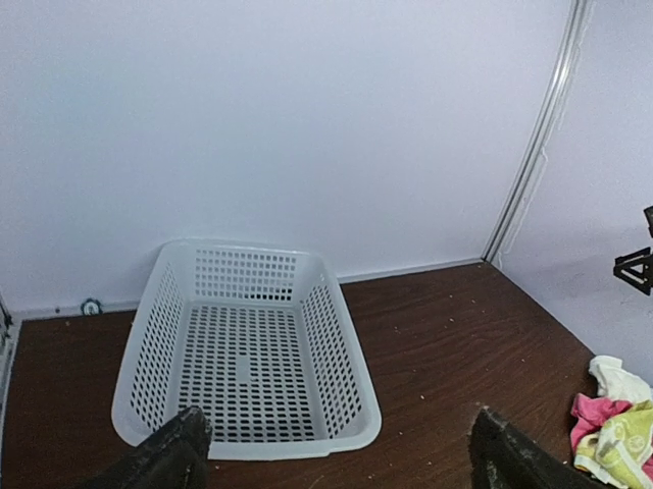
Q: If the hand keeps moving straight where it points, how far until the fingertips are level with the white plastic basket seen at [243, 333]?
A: 34.7cm
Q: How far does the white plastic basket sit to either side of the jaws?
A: 14.6cm to the left
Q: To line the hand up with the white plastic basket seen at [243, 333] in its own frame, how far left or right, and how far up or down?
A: 14.6cm to the left / 23.2cm down
